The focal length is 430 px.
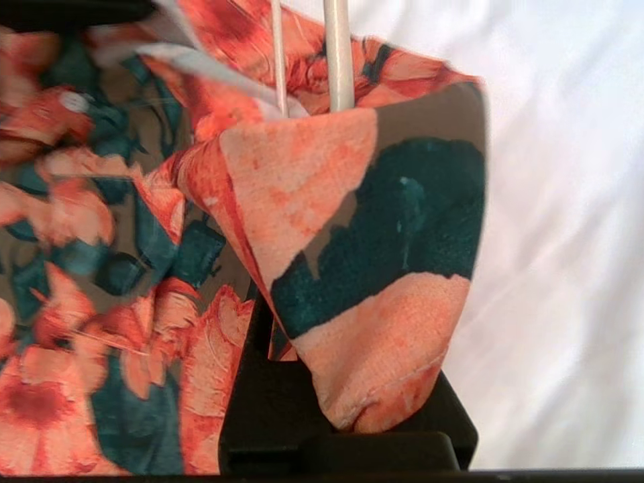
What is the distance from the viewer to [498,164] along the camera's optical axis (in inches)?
10.38

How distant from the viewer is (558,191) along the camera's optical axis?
10.24 inches

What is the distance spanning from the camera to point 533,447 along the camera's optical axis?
9.87 inches

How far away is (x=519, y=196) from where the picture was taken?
0.26 meters

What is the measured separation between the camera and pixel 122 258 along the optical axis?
26.2 centimetres

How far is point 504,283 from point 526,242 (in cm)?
2.7

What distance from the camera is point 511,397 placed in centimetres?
25.4

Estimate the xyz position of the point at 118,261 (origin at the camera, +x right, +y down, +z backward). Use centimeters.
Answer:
(-13.0, 1.3, -26.3)

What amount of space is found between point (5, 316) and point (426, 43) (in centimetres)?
33.8

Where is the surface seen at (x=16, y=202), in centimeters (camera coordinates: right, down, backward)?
(-21.9, -2.8, -28.7)

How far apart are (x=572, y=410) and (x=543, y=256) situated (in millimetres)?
86

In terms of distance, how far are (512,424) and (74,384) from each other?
0.27m

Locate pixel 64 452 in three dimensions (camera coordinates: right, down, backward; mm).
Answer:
(-171, 140, -267)

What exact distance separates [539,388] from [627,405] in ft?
0.14

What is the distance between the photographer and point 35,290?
28.1cm

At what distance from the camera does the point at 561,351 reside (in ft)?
0.83

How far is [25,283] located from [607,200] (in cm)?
37.3

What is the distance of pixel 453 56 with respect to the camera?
0.895 ft
